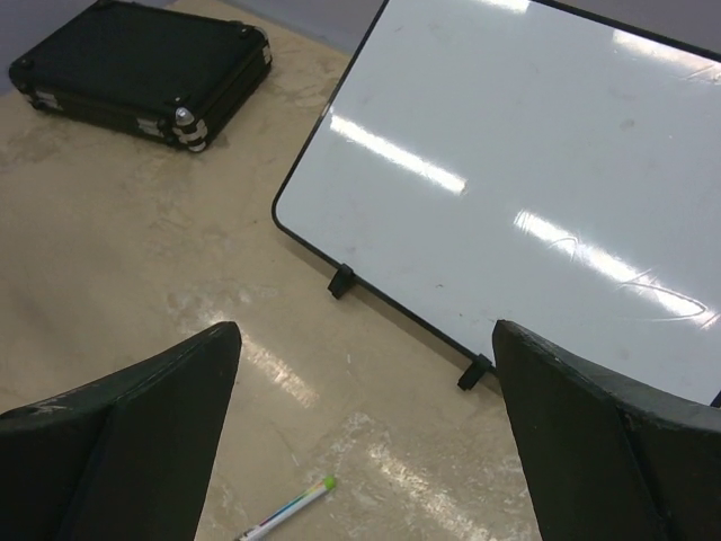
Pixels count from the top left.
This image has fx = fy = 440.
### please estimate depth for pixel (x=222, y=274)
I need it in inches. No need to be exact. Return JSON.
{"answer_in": 19}

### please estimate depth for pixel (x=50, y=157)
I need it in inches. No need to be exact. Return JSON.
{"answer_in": 23}

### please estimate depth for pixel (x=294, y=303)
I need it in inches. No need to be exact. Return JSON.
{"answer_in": 18}

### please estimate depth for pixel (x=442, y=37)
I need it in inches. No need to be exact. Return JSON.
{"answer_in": 16}

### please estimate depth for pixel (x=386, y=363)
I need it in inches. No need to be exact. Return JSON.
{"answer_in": 16}

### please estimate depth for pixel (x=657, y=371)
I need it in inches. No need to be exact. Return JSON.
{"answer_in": 13}

